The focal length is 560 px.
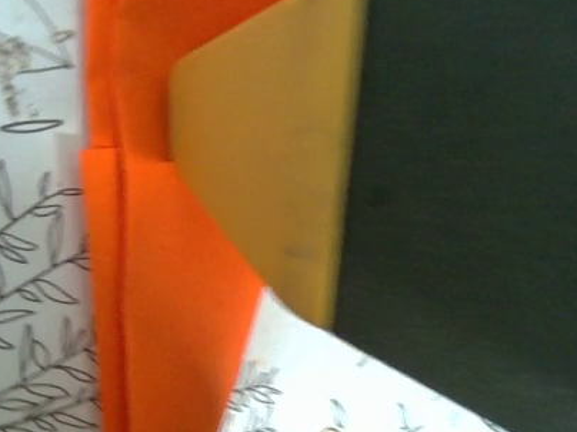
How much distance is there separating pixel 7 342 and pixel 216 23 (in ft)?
0.182

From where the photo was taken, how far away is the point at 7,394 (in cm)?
7.2

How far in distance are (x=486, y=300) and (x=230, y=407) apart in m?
0.066

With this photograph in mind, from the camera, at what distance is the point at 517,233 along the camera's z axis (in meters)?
0.048

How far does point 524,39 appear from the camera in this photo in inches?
1.83

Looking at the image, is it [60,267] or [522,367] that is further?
[60,267]

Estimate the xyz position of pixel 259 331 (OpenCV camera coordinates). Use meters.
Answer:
(-0.006, 0.022, 0.105)

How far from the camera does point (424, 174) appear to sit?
53mm

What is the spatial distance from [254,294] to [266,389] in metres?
0.021

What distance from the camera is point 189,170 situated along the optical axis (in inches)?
3.09

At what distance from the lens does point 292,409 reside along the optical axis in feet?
0.376

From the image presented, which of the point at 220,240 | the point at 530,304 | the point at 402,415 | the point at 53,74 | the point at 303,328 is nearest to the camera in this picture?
the point at 530,304

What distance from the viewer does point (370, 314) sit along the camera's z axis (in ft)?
0.192

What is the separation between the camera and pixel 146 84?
0.081 meters

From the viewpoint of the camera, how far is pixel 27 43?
0.231ft

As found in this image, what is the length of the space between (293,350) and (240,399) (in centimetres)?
1.5

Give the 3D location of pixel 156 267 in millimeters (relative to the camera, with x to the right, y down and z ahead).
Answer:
(-20, 8, 85)

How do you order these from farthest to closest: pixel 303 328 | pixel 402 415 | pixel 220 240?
pixel 402 415
pixel 303 328
pixel 220 240

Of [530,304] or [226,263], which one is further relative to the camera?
[226,263]

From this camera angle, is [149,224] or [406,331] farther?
[149,224]

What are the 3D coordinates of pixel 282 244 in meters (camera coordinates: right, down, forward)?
(-0.001, 0.003, 0.061)

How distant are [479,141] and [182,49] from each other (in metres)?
0.051

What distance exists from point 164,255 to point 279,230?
3.2 centimetres
